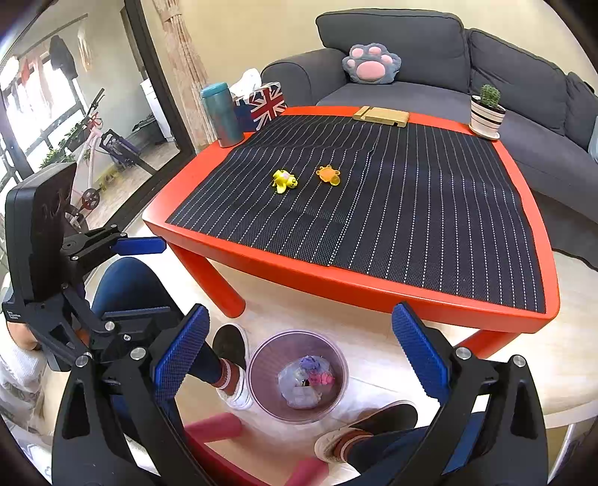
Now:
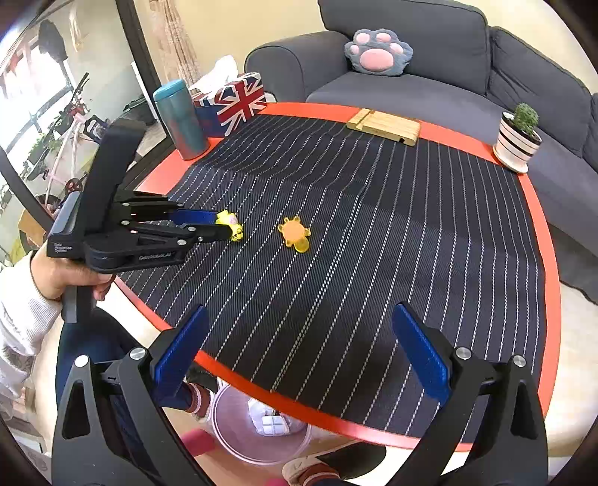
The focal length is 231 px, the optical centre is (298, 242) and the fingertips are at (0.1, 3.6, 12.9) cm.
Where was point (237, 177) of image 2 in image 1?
[276, 150]
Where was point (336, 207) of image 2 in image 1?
[355, 160]
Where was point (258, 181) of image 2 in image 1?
[294, 152]
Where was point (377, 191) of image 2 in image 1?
[381, 152]
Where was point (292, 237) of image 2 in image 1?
[328, 176]
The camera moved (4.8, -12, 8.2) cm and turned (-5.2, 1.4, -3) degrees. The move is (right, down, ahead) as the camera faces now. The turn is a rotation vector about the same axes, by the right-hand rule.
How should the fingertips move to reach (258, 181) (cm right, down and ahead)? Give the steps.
Same point in image 1: (294, 152)
Lens distortion: too large to triangulate
Depth: about 30.4 cm
Right of the camera: about -5.4 cm
Down from the camera: about -8.2 cm
Offset = (right, down, depth) - fingertips = (-5.4, -8.2, 30.4) - (0.1, 3.6, 12.9) = (-5.5, -11.8, 17.5) cm
Between the fingers? no
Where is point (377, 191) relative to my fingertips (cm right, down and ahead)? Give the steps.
Same point in image 1: (381, 152)
Lens distortion: too large to triangulate
Depth: about 27.6 cm
Right of the camera: about 10.1 cm
Down from the camera: about -6.4 cm
Offset = (right, down, depth) - fingertips = (10.1, -6.4, 27.6) - (0.1, 3.6, 12.9) = (10.0, -10.0, 14.7) cm
Between the fingers? no
